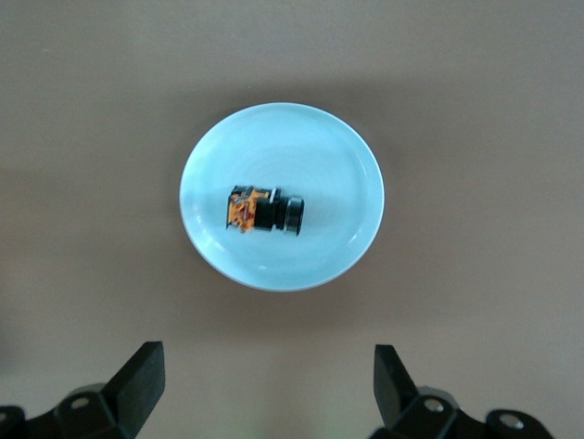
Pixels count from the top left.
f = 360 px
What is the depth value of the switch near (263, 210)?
31.6 cm from the camera.

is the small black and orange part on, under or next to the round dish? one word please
on

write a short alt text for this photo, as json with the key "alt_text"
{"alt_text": "a small black and orange part on a light blue plate, with two dark gripper fingers at the bottom of the view"}

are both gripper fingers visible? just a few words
yes, both are visible

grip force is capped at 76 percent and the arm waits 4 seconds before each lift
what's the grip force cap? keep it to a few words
76 percent

